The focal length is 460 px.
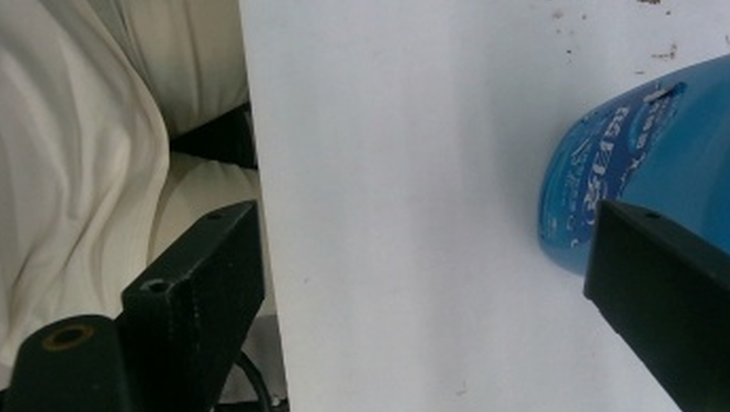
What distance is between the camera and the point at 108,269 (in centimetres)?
36.9

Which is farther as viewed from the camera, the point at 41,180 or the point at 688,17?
the point at 41,180

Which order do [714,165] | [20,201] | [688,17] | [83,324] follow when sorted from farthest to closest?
[20,201] > [688,17] > [714,165] > [83,324]

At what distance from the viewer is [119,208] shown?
0.38 meters

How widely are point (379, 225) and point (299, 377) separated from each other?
10.1cm

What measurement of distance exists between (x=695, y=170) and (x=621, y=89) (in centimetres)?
15.8

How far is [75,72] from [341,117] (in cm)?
21.3

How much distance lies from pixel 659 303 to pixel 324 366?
0.22 metres

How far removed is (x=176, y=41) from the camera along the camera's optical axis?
15.81 inches

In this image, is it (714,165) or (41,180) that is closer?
(714,165)

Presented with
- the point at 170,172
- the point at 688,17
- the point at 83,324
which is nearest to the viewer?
the point at 83,324

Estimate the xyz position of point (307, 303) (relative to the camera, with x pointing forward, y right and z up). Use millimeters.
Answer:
(270, -33, -57)

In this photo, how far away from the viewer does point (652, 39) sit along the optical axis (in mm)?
252

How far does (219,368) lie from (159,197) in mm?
354

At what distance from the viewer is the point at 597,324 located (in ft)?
0.83

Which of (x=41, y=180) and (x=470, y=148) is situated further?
(x=41, y=180)

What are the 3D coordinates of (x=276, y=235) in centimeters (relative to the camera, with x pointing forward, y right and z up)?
(27.3, -5.2, -1.7)

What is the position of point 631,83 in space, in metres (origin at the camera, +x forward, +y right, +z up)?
(0.253, 0.151, 0.070)

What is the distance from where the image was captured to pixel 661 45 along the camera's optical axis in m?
0.25

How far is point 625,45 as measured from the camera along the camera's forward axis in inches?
9.99

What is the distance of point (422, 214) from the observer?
26.4cm

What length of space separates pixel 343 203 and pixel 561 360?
152mm

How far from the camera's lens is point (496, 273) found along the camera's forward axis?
25.9cm
